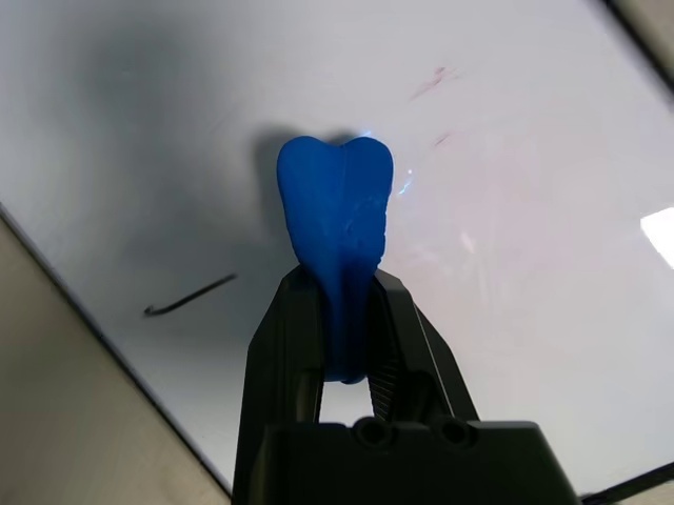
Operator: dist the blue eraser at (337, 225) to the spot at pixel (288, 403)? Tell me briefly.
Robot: Estimated: 0.059 m.
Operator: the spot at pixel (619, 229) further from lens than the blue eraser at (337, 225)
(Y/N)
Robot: Y
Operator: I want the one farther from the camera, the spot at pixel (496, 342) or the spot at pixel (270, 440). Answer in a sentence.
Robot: It would be the spot at pixel (496, 342).
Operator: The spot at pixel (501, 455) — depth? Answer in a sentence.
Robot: The spot at pixel (501, 455) sits about 0.065 m away.
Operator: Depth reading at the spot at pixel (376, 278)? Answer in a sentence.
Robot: It's about 0.121 m away.
